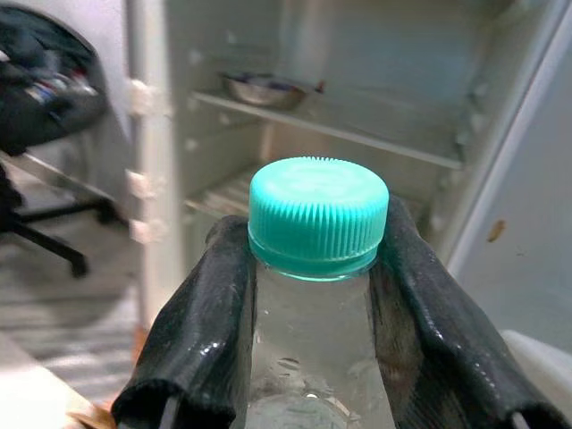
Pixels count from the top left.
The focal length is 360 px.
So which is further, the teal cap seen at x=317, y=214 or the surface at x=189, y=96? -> The surface at x=189, y=96 is deeper.
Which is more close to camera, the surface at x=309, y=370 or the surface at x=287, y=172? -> The surface at x=287, y=172.
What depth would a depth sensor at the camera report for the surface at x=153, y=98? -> It's 466 mm away.
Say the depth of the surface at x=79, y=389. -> Approximately 774 mm.
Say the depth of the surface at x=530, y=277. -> Depth: 225 mm.
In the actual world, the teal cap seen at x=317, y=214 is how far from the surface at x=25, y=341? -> Best guess: 1045 mm.
